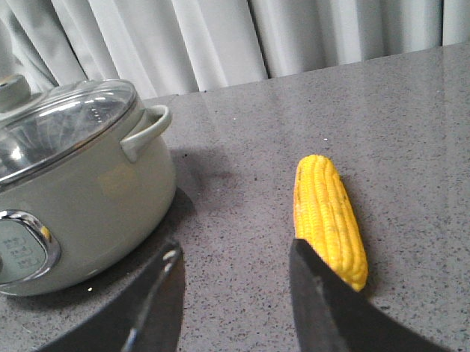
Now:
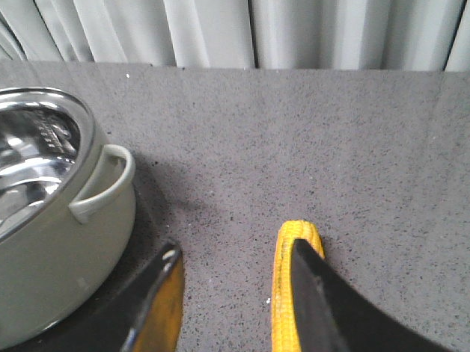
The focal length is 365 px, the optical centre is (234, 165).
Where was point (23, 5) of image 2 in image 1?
[69, 63]
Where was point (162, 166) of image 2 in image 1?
[191, 156]
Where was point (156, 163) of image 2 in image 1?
[186, 155]
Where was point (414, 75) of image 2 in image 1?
[413, 54]
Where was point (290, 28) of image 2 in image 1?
[293, 37]
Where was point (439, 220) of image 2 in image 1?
[451, 144]
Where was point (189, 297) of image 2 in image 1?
[221, 237]
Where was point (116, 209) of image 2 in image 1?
[150, 160]
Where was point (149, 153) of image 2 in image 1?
[179, 150]
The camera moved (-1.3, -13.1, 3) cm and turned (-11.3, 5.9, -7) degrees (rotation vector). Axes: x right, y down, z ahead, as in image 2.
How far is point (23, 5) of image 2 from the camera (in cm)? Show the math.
Same point in image 1: (69, 63)
Lens distortion: small
Corrected for the turn = (69, 63) rotated by (11.3, -5.9, 7) degrees = (25, -54)
Disparity in y = -54 − 5 = -59 px
Pixels from centre = -54 − 165 = -219 px
Depth = (focal length × move down − pixels from centre × move ahead) / disparity = (365 × (-13.1) − (-219) × 3) / (-59) = (-4781.5 − (-657)) / (-59) = -4124.5 / (-59) = 69.9 cm
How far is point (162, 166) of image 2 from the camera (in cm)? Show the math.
Same point in image 1: (191, 156)
Lens distortion: small
Corrected for the turn = (191, 156) rotated by (11.3, -5.9, 7) degrees = (157, 74)
Disparity in y = 74 − 166 = -92 px
Pixels from centre = 74 − 165 = -91 px
Depth = (focal length × move down − pixels from centre × move ahead) / disparity = (365 × (-13.1) − (-91) × 3) / (-92) = (-4781.5 − (-273)) / (-92) = -4508.5 / (-92) = 49.0 cm
